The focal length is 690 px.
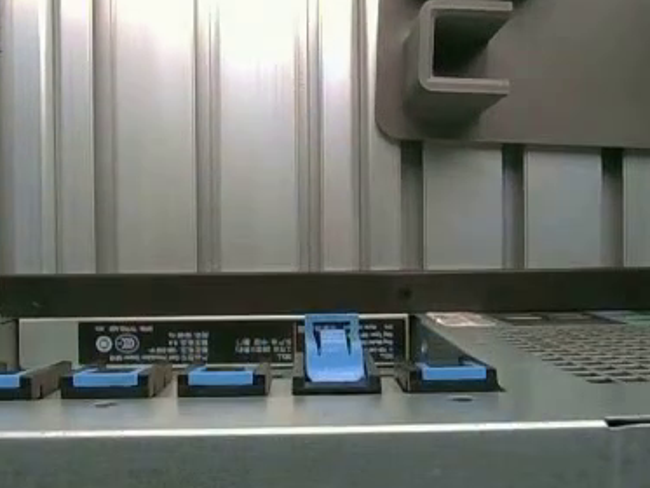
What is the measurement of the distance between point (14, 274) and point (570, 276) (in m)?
0.21

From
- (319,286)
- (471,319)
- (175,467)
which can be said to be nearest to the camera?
(175,467)

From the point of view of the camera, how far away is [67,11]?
0.26 metres

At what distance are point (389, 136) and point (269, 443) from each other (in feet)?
0.61

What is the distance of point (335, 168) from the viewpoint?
0.27 meters

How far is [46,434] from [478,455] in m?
0.06

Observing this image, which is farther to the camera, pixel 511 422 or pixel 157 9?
pixel 157 9

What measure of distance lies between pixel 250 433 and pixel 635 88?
0.23 meters

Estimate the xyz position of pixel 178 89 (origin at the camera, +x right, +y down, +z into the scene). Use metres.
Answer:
(-0.056, -0.059, 0.264)

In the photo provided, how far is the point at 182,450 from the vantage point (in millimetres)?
97

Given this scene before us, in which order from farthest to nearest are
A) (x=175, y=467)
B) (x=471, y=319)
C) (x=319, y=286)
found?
1. (x=319, y=286)
2. (x=471, y=319)
3. (x=175, y=467)

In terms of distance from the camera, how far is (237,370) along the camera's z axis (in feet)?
0.40

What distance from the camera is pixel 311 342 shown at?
13.6cm

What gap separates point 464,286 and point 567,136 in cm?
7.1

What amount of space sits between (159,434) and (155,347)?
0.513ft

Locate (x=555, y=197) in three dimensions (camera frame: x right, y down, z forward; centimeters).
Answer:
(9.0, -1.8, 26.9)

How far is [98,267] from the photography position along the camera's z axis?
262 millimetres

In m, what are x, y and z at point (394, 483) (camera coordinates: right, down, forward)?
(0.010, 0.034, 0.098)

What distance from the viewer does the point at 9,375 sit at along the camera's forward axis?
4.69 inches

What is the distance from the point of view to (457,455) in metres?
0.10

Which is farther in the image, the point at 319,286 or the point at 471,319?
the point at 319,286

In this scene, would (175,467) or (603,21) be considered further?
(603,21)

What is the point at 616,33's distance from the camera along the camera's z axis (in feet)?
0.87
